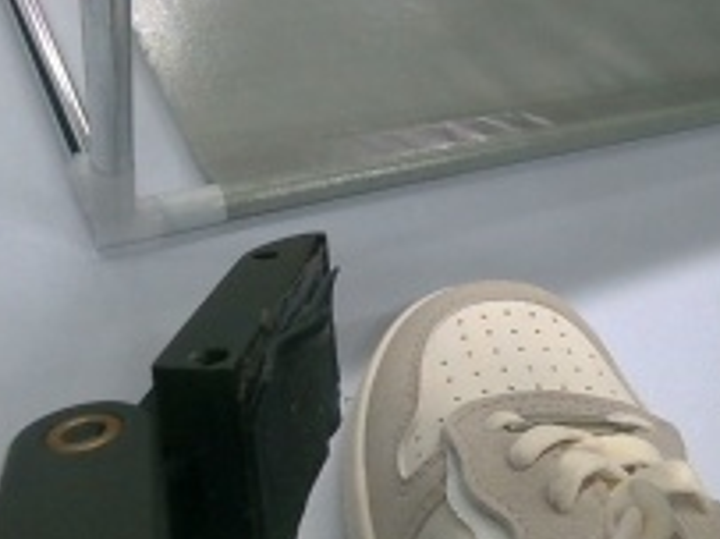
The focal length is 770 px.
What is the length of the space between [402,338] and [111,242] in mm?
89

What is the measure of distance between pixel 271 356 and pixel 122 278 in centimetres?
14.6

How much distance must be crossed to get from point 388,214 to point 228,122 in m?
0.06

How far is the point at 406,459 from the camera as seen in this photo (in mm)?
159

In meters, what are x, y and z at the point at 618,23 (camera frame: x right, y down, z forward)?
(0.126, -0.120, 0.365)

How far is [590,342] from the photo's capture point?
18.2cm

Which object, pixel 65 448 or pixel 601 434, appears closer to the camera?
pixel 65 448

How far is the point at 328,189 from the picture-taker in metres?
0.25

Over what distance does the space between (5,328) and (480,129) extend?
16.9 cm

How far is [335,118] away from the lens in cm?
27.7

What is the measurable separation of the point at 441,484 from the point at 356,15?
22.7 cm

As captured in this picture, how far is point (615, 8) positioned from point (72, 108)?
25.7 centimetres

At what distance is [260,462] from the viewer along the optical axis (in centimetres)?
8.0

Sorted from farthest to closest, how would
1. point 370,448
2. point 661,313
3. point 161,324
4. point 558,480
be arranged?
point 661,313 > point 161,324 > point 370,448 > point 558,480

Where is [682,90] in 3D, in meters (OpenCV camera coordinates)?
(0.147, -0.082, 0.337)

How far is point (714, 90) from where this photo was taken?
1.130ft

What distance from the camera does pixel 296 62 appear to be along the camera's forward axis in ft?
0.96

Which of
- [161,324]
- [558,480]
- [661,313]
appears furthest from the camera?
[661,313]

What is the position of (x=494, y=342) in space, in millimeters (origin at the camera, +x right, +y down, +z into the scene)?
(31, 17, 176)

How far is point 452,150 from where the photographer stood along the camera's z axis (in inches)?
10.79

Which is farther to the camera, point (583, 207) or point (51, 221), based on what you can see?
point (583, 207)

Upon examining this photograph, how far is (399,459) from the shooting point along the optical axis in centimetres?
16.1

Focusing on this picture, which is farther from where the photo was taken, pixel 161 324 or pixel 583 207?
pixel 583 207
